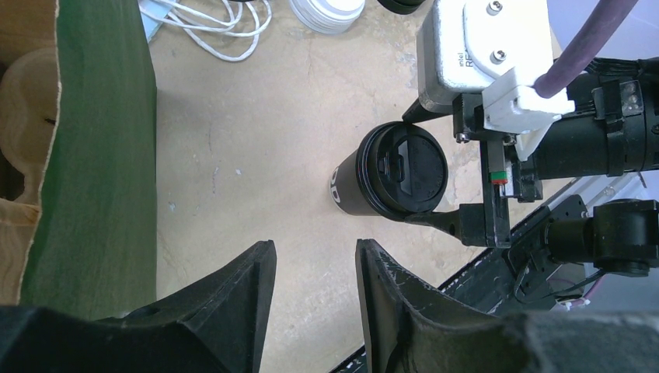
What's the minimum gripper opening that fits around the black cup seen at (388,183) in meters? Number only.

0.097

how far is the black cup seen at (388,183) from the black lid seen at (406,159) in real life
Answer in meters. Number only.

0.030

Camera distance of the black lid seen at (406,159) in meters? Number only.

0.286

